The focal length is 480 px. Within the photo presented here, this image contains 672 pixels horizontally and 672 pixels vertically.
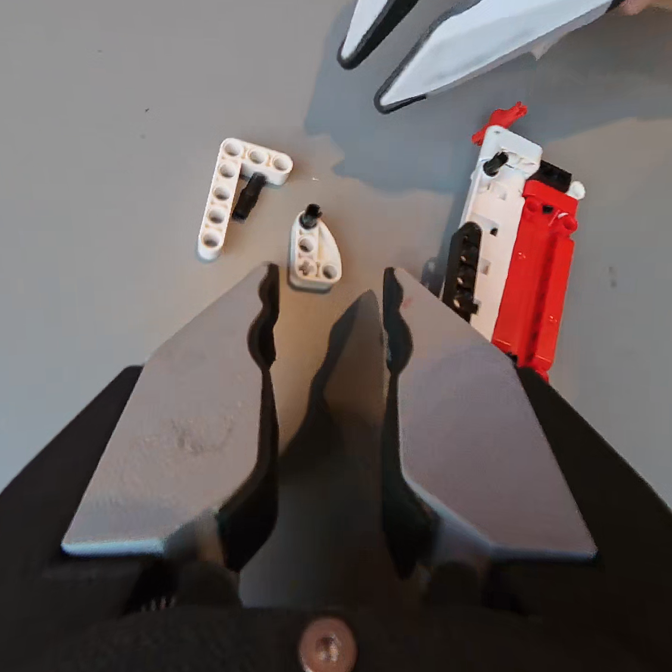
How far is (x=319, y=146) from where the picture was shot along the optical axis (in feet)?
0.553

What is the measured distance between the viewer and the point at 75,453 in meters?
0.077

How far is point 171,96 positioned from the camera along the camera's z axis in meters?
0.155

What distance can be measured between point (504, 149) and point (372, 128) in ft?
0.163

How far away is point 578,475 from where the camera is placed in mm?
74

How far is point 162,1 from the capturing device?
0.527 feet

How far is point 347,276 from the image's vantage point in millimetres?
163

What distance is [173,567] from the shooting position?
6.5cm

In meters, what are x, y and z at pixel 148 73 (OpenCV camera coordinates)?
(-0.062, -0.087, 0.154)

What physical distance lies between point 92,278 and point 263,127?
0.251 feet

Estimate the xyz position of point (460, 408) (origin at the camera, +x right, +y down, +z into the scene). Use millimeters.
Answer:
(22, 12, 85)

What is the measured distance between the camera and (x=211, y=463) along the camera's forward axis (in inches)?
2.96

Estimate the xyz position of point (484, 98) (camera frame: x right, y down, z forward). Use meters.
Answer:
(0.062, -0.100, 0.197)

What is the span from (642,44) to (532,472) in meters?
0.263

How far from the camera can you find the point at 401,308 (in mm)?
110
